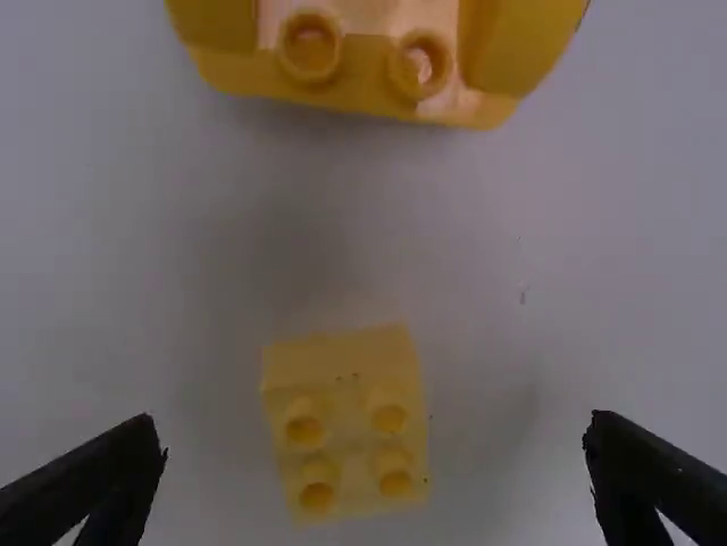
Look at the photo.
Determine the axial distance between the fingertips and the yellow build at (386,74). 0.7cm ahead.
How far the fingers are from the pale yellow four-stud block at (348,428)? 1.0cm, roughly.
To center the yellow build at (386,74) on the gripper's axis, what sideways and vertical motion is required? It's 0.2cm to the right and 7.1cm up.
